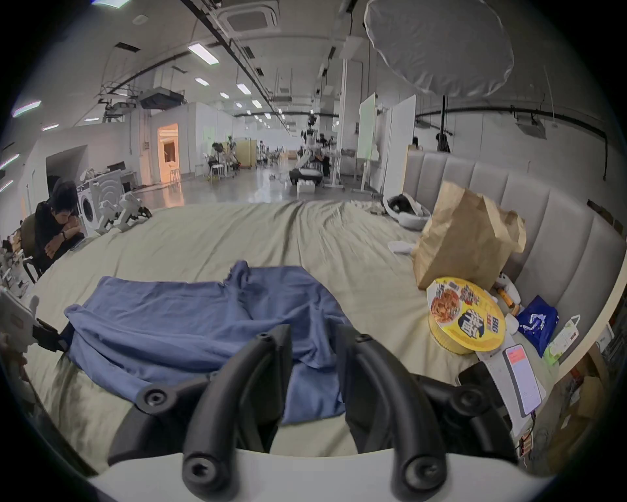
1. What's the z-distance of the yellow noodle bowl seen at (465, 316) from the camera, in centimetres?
24.1 centimetres.
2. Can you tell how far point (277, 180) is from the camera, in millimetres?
4477 millimetres.
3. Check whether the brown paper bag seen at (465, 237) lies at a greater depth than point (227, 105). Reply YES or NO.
NO.
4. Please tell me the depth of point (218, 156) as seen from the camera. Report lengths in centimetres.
489.3 centimetres.
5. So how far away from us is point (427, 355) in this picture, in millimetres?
239 millimetres.
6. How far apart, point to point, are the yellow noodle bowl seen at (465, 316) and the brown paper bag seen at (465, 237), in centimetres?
15.2 centimetres.
